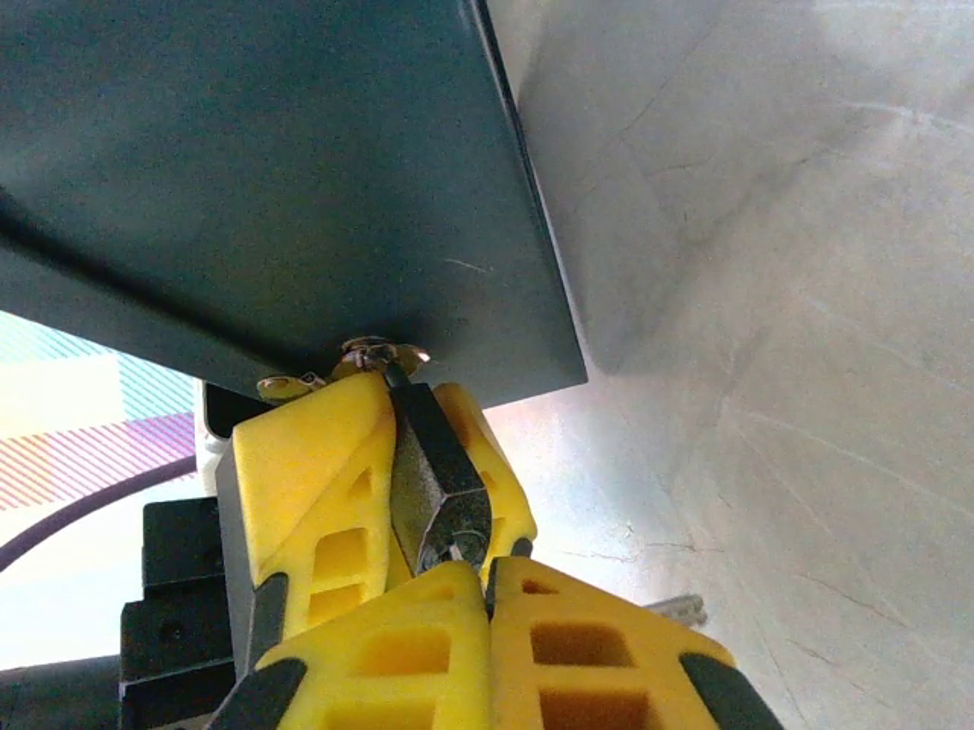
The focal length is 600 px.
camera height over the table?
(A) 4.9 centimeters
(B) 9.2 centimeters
(B) 9.2 centimeters
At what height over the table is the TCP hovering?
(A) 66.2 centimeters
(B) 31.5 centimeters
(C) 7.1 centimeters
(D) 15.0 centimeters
(C) 7.1 centimeters
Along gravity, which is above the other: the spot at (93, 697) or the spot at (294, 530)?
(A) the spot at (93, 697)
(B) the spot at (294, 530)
(A) the spot at (93, 697)
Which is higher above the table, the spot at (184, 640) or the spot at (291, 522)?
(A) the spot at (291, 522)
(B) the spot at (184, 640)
(B) the spot at (184, 640)
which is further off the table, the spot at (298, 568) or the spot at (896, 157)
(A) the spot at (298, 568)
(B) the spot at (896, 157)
(A) the spot at (298, 568)
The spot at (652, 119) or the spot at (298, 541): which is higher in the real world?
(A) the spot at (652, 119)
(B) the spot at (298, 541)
(B) the spot at (298, 541)
